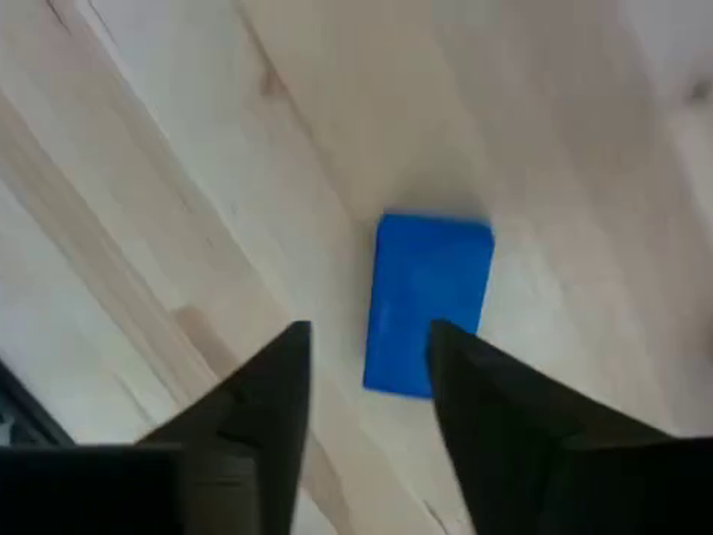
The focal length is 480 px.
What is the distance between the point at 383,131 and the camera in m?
0.154

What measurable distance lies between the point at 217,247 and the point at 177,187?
0.087ft

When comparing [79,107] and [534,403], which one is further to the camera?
[79,107]

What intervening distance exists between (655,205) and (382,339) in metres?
0.095

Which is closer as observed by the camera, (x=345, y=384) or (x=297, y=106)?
(x=297, y=106)

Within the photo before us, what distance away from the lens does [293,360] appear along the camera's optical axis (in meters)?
0.083

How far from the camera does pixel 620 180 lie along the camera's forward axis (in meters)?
0.149

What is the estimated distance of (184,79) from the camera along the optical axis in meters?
0.157

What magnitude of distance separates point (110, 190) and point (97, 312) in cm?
6.1

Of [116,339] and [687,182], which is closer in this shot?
[687,182]

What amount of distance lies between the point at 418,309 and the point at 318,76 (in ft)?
0.265

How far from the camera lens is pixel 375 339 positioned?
0.168 m

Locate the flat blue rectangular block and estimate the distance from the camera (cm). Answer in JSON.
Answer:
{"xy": [427, 303], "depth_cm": 15.8}

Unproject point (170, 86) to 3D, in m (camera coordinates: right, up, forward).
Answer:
(-0.063, 0.061, 0.159)

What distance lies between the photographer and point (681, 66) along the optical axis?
0.133m

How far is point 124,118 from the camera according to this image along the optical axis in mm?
167

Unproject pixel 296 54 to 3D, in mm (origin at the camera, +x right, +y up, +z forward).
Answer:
(-19, 66, 148)

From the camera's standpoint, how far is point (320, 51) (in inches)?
5.77
